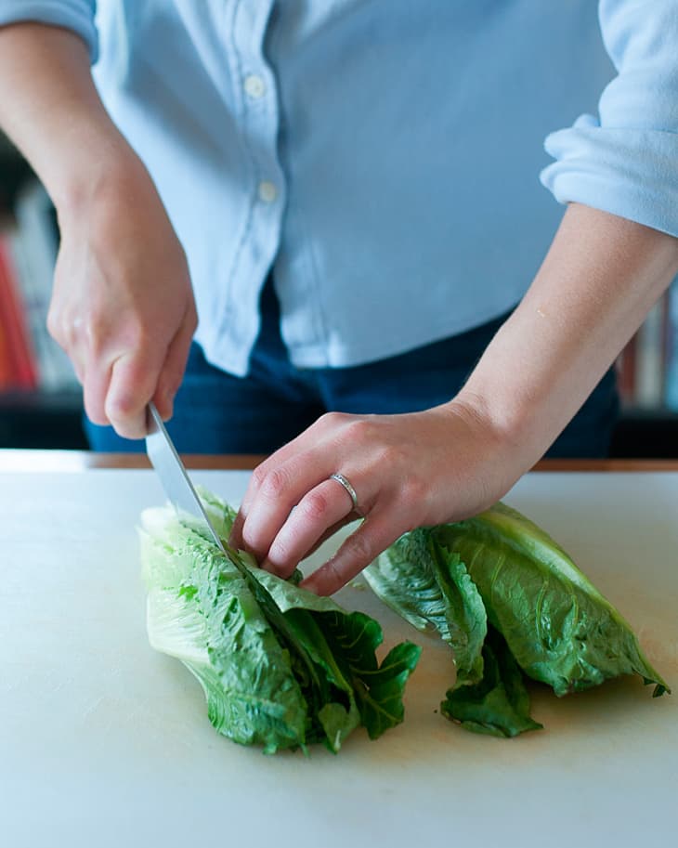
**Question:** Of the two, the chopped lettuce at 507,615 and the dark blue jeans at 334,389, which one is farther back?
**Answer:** The dark blue jeans

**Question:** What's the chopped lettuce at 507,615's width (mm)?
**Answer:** About 99 mm

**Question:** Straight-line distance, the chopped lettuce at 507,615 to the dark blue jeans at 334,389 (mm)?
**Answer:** About 291 mm

